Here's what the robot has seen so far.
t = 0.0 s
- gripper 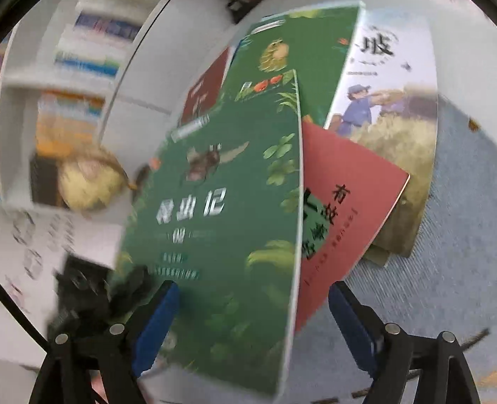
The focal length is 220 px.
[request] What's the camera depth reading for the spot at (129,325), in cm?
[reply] Around 6.8 centimeters.
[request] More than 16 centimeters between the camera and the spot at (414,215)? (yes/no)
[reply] No.
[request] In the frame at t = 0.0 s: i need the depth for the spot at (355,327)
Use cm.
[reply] Around 7.1 centimeters.
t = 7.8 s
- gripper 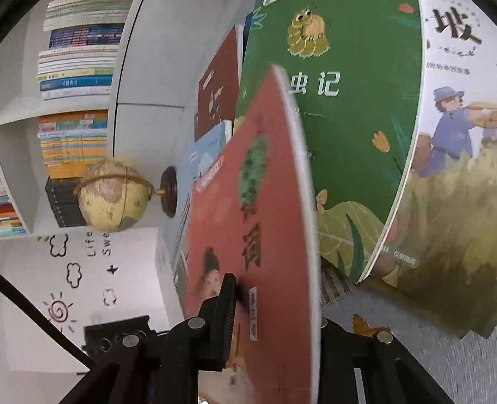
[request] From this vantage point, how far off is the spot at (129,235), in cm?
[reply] Around 185.6 centimeters.
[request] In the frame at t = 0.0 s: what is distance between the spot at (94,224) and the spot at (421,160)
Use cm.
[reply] Around 234.0 centimeters.
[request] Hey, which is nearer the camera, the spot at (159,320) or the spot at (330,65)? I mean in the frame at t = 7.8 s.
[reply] The spot at (330,65).
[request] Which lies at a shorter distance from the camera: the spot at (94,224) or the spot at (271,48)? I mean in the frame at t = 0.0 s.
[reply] The spot at (271,48).
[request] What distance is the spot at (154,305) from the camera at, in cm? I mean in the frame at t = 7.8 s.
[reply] Around 153.0 centimeters.
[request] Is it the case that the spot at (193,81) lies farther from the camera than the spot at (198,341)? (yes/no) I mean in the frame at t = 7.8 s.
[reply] Yes.
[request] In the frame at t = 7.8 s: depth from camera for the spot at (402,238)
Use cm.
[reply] Around 9.1 centimeters.
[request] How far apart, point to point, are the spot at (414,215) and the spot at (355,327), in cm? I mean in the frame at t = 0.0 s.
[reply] Around 7.3 centimeters.
